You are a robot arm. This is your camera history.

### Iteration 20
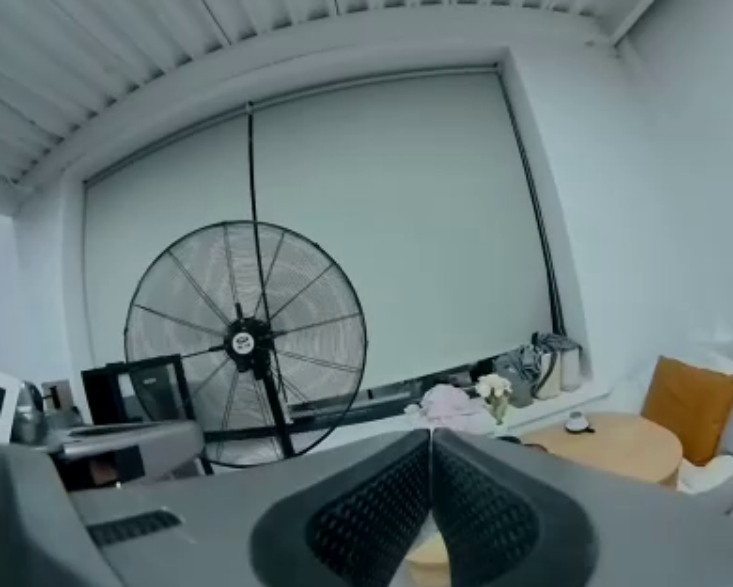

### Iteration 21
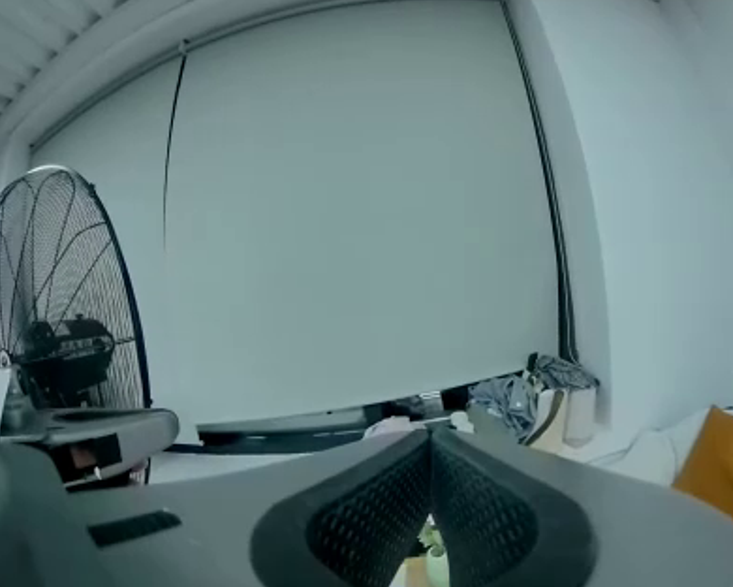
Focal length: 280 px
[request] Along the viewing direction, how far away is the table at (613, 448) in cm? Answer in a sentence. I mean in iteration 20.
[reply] It's about 54.6 cm away.
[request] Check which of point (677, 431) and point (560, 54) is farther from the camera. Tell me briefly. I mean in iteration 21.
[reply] Point (560, 54), I'd say.
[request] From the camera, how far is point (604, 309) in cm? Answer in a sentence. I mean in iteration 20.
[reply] It's 109.1 cm away.
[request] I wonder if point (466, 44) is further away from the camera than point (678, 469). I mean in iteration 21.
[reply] Yes.
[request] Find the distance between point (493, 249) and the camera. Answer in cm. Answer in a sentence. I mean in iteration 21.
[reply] The camera is 95.8 cm from point (493, 249).
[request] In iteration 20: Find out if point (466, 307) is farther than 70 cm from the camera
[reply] Yes.
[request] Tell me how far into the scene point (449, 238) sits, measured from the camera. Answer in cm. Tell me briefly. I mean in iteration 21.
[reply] Looks like 97.5 cm.
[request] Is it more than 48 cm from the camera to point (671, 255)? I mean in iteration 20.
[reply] Yes.
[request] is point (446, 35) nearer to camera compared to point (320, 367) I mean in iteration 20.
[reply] No.
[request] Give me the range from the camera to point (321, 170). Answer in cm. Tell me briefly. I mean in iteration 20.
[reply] About 150.9 cm from the camera.
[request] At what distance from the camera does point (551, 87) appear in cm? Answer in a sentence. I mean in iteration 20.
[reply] The depth is 115.8 cm.
